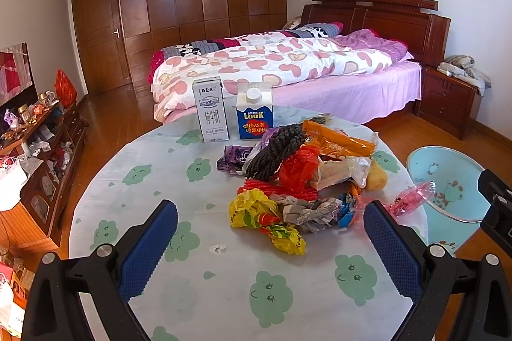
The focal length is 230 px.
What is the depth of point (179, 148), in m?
0.45
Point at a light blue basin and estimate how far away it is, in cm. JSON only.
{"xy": [462, 196], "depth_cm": 38.4}
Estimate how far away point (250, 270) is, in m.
0.23
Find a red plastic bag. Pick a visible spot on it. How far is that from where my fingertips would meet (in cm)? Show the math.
Where the fingertips would meet: at (269, 198), depth ≈ 13.1 cm
Red plastic bag: at (298, 169), depth ≈ 29.1 cm
Ahead = object depth − fingertip depth = 29.1 − 13.1 = 16.0 cm
Right of the fingertips ≈ 3.6 cm
Down from the fingertips ≈ 0.5 cm
Straight-line distance = √(ahead² + right² + down²) = √(16.0² + 3.6² + 0.5²) = 16.4 cm
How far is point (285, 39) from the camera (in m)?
1.68
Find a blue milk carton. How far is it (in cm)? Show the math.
Location: (254, 97)
Edge pixels: (253, 82), (255, 138)
Span in the image = √((255 − 253)² + (138 − 82)²) = 56 px
Actual span ≈ 11.3 cm
Depth = focal length × actual span / span in the image = 230 × 11.3 / 56 = 46.4 cm
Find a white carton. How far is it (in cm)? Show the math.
Location: (206, 90)
Edge pixels: (197, 112), (224, 108)
Span in the image = √((224 − 197)² + (112 − 108)²) = 27 px
Actual span ≈ 5.3 cm
Depth = focal length × actual span / span in the image = 230 × 5.3 / 27 = 45.1 cm
